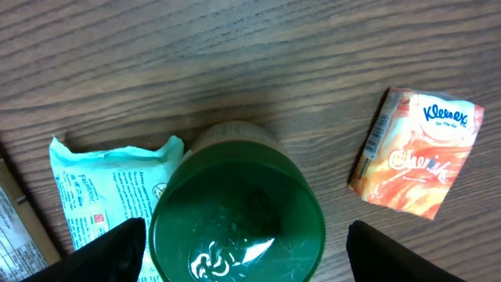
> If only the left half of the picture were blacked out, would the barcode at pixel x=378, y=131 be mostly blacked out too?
no
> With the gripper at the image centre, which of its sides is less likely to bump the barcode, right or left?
left
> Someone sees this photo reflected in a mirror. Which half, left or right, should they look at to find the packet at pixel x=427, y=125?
left
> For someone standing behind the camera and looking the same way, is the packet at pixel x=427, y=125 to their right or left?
right
